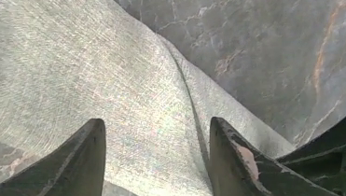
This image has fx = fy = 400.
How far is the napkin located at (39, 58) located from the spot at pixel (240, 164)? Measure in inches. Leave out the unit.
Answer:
4.4
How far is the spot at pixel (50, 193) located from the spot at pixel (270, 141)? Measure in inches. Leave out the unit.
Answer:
9.6
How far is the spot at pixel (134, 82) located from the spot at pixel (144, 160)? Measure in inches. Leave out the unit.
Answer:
1.7
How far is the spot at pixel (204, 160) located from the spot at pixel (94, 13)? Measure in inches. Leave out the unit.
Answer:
4.6
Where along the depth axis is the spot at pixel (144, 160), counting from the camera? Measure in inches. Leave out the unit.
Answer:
8.8
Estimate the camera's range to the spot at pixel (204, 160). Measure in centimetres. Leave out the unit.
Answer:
25.5
